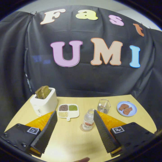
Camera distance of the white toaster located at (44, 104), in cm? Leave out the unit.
35.4
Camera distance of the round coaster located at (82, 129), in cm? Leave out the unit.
34.6
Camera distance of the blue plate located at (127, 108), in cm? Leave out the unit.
49.6
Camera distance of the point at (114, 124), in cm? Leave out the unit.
8.3
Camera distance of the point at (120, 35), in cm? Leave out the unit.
55.3
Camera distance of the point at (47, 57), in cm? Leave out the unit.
63.7
